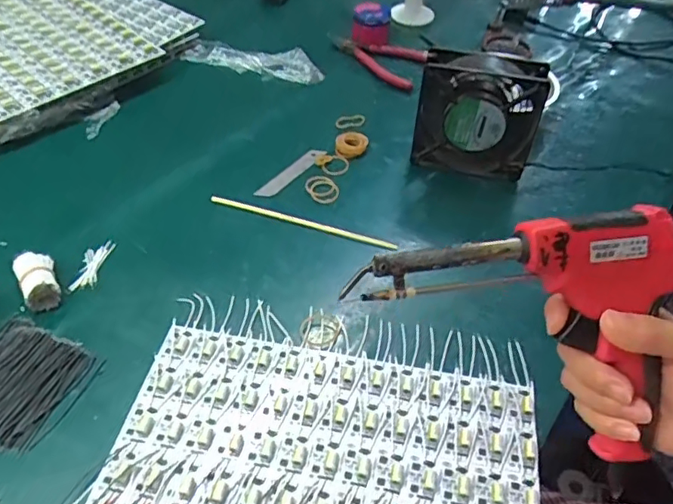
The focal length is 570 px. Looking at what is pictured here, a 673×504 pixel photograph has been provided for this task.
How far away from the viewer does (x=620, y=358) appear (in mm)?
325

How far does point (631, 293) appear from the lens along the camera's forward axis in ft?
1.04

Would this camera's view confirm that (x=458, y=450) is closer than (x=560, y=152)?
Yes

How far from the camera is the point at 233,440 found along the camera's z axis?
0.40 meters

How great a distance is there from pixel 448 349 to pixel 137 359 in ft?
0.81

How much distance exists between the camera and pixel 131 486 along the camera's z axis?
37.6 centimetres

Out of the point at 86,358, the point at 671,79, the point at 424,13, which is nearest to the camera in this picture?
the point at 86,358

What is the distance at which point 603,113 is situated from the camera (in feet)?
2.25

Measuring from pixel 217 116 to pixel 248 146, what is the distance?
77mm

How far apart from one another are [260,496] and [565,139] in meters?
0.50

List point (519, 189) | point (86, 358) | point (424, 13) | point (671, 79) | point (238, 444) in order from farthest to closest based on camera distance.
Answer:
point (424, 13) → point (671, 79) → point (519, 189) → point (86, 358) → point (238, 444)

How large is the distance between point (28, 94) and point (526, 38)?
639 millimetres

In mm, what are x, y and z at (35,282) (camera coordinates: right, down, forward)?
(-248, 25, 467)

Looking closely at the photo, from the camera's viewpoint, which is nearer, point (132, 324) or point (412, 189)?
point (132, 324)

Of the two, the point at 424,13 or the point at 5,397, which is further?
the point at 424,13

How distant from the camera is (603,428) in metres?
0.33

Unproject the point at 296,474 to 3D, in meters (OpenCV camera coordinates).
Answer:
(-0.027, 0.151, 0.385)

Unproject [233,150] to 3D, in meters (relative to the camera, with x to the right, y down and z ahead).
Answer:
(-0.120, -0.119, 0.661)

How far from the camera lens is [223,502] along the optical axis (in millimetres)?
369

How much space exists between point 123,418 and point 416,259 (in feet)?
0.82

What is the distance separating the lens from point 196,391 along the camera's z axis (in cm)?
42.6

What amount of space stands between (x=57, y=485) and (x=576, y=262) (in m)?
0.36

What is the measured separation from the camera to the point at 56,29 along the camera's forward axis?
0.70 m
